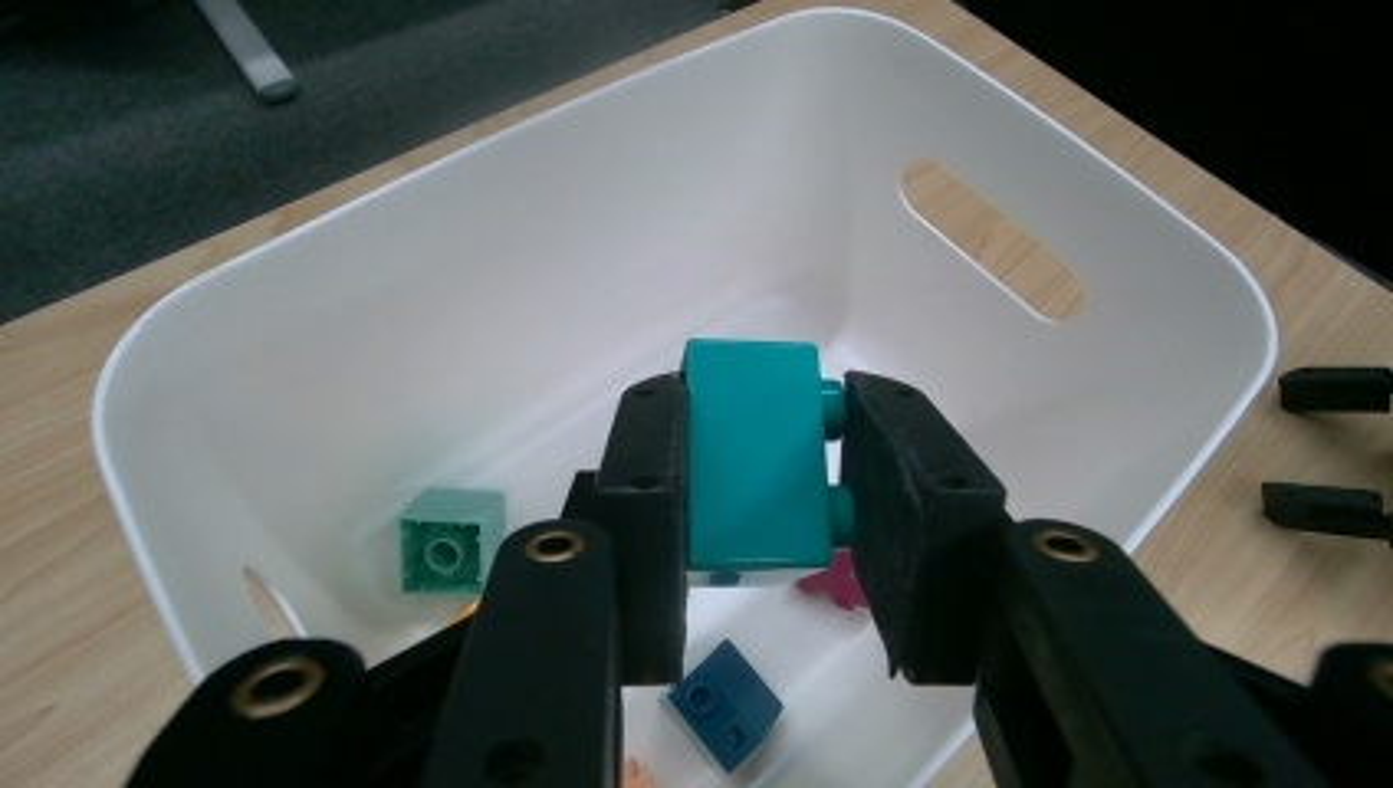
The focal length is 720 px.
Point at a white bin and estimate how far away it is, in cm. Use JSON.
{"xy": [399, 356], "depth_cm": 22.7}
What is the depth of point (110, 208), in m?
1.11
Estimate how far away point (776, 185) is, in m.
0.29
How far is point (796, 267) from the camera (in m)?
0.34
